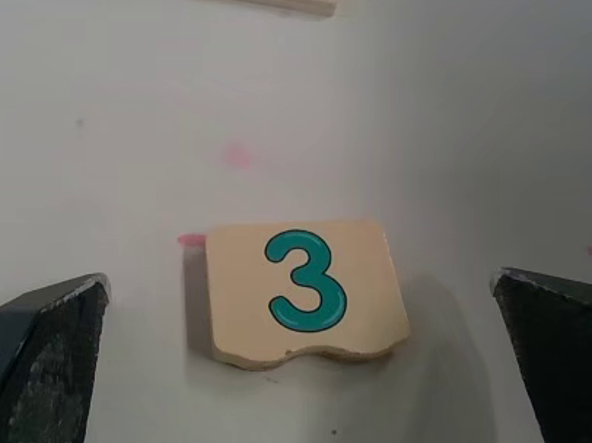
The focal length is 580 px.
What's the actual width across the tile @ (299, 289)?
I'd estimate 3.5 cm.

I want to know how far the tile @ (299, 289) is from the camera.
I'd say 10.6 cm.

